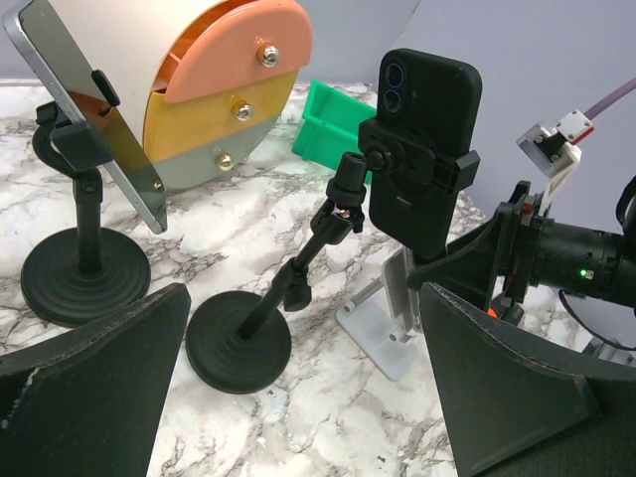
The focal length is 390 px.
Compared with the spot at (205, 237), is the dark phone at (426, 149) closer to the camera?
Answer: yes
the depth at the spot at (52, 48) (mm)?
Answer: approx. 206 millimetres
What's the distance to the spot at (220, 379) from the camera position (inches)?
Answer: approx. 14.7 inches
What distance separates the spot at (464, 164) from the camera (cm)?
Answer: approx. 24.7 centimetres
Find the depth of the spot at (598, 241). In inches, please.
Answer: approx. 12.1 inches
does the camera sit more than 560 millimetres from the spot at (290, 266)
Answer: no
